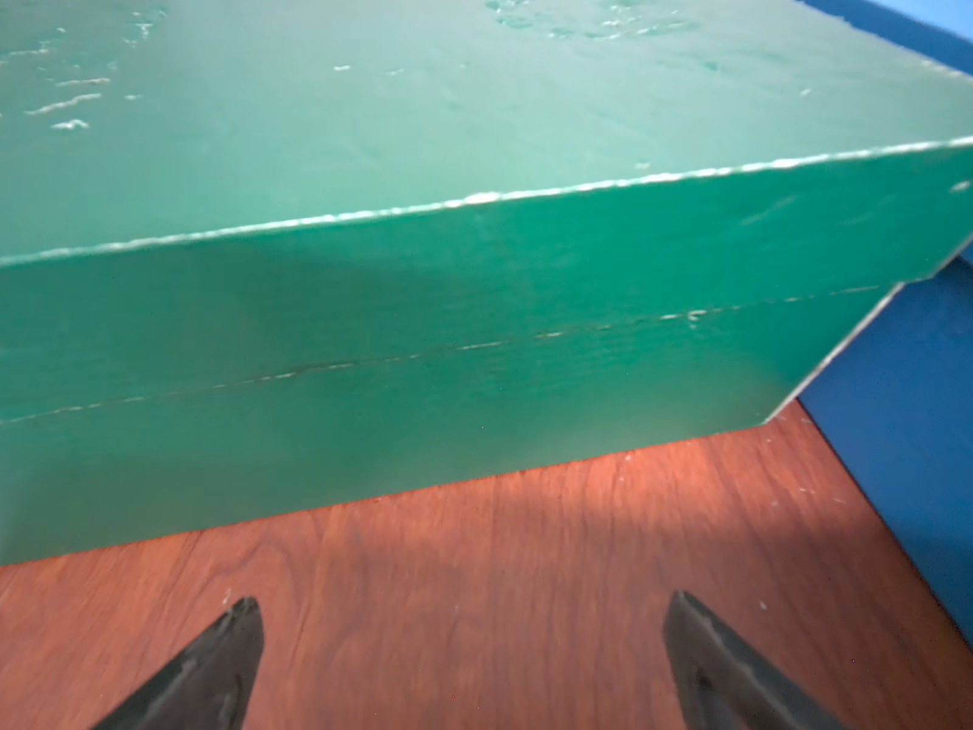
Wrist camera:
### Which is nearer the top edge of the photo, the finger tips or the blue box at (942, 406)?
The blue box at (942, 406) is closer to the top edge than the finger tips.

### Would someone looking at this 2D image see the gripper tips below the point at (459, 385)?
Yes.

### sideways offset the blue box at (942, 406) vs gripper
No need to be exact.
16 cm to the right, roughly.

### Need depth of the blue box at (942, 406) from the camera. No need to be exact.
I'd estimate 14 cm.

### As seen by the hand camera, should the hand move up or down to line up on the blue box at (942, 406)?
Up, as the camera sees it.

